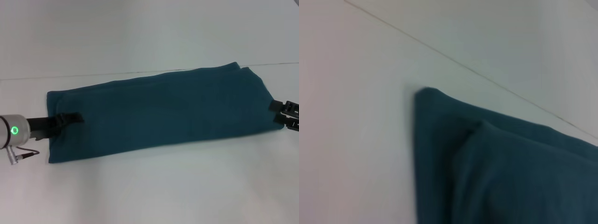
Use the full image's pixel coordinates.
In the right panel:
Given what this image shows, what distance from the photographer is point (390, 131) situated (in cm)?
21.5

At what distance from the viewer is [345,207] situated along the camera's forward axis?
170mm

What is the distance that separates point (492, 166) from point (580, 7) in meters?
0.71

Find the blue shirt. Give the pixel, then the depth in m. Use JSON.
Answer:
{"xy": [509, 177], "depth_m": 0.247}

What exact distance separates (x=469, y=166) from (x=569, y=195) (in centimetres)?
12.4

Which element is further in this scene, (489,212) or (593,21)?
(593,21)

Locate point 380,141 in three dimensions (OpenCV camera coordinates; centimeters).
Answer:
(-4.7, 2.0, 20.5)

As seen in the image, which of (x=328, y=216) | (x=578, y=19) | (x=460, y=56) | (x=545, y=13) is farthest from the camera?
(x=578, y=19)

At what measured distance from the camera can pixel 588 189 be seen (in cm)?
32.2

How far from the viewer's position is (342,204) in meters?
0.17

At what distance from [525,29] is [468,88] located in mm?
232

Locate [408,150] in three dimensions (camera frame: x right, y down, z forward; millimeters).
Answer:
(-28, 28, 215)

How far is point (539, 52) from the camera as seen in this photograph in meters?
0.46

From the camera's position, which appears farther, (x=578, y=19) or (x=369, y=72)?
(x=578, y=19)

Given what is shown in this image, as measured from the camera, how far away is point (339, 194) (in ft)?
0.56

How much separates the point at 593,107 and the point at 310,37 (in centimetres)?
42.5

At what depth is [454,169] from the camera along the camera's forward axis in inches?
8.82

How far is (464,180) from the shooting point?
221 mm
